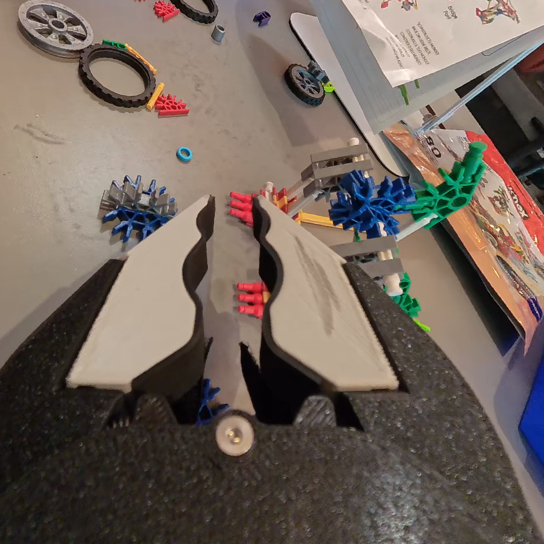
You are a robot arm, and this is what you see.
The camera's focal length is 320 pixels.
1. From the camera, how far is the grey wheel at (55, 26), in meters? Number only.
0.157
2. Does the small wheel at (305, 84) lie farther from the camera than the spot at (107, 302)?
Yes.
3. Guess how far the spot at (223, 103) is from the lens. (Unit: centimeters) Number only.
22.1
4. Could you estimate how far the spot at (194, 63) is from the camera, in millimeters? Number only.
219
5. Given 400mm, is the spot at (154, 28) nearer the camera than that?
Yes.
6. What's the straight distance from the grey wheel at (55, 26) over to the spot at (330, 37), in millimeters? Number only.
224
